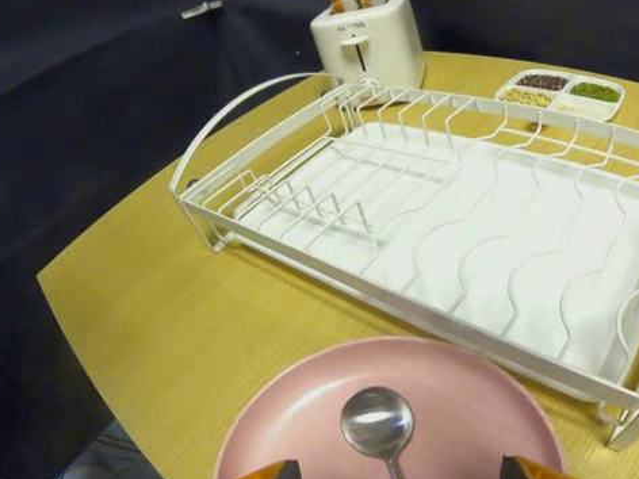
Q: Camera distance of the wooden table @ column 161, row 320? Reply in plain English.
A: About 0.396 metres.
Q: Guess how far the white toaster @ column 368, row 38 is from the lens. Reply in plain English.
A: I'd estimate 0.496 metres.
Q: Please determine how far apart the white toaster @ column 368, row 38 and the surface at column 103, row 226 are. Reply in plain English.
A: Just about 0.457 metres.
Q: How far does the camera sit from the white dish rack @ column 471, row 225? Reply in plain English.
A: The white dish rack @ column 471, row 225 sits about 0.346 metres away.
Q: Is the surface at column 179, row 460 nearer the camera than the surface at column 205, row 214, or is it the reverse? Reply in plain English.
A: The surface at column 179, row 460 is closest.
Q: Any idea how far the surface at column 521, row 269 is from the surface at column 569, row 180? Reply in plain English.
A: Just about 0.129 metres.
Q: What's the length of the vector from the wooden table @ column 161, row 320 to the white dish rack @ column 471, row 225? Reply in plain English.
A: Roughly 0.295 metres.
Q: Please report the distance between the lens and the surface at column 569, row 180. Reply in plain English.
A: Somewhere near 0.350 metres.
